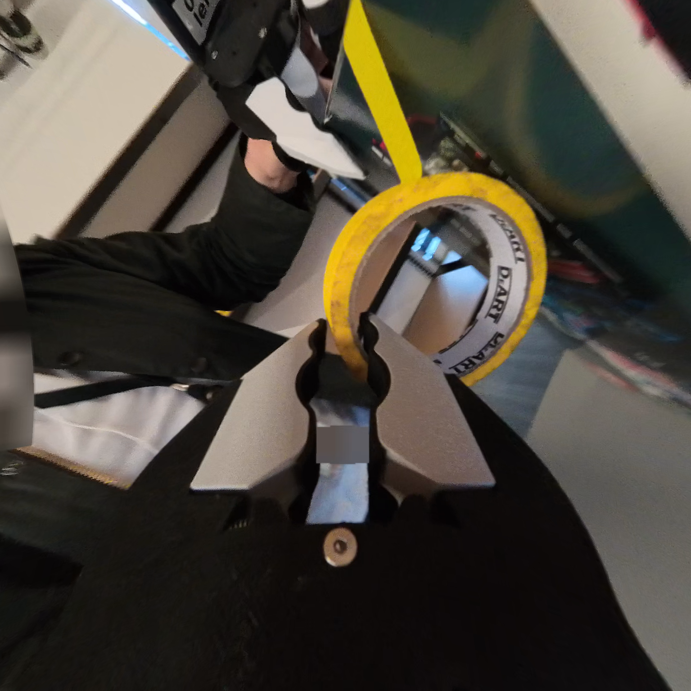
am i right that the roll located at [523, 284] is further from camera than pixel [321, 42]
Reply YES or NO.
NO
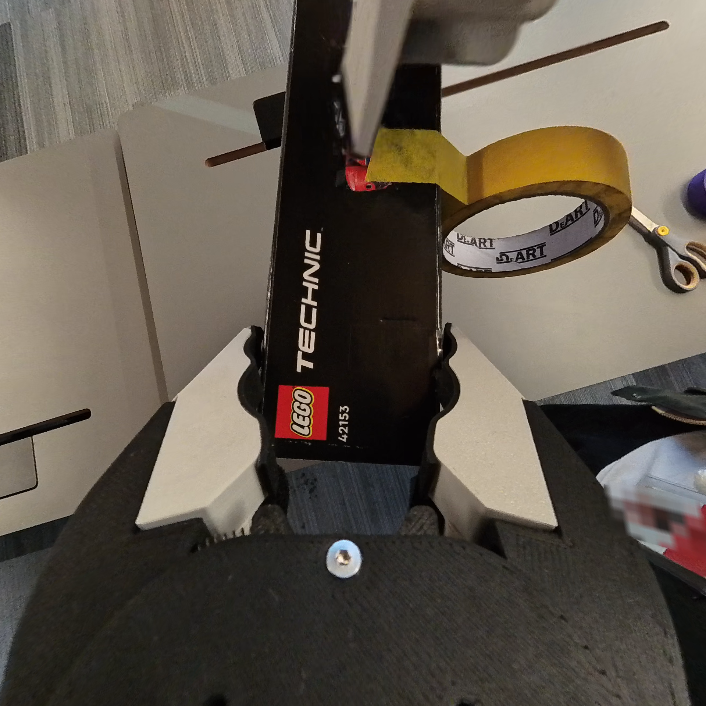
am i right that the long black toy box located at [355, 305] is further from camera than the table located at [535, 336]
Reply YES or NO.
NO
